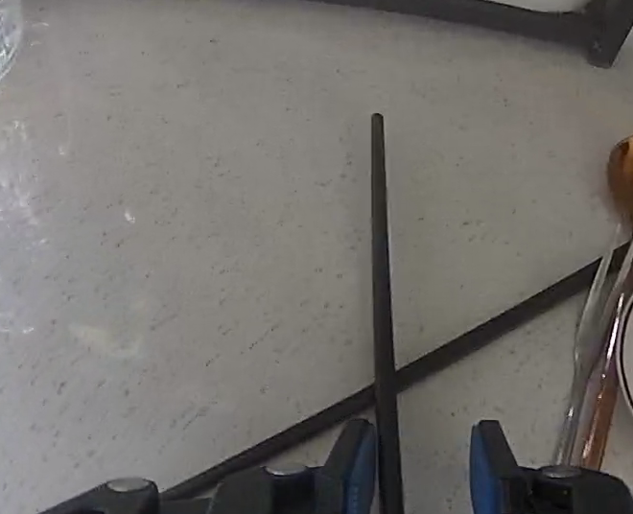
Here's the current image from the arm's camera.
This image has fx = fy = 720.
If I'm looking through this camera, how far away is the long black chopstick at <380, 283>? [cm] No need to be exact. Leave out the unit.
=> 20
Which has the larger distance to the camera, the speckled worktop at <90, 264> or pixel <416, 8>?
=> pixel <416, 8>
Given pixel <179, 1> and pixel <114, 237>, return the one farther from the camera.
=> pixel <179, 1>
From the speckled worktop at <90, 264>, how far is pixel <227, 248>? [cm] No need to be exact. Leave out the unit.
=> 4
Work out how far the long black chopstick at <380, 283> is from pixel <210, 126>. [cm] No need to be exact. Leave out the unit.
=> 8
